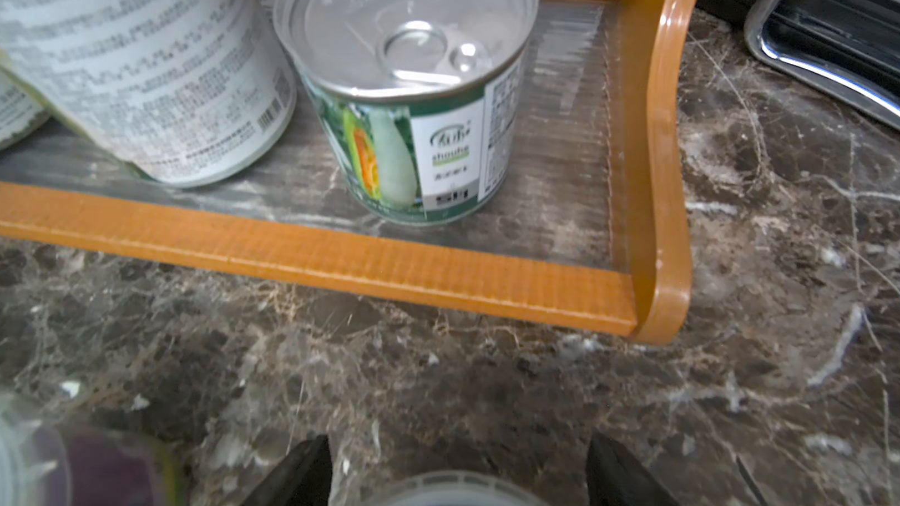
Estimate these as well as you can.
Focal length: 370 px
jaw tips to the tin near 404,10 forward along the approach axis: 61 mm
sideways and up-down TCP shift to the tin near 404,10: Left: 15 mm, up: 95 mm
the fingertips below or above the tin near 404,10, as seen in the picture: Below
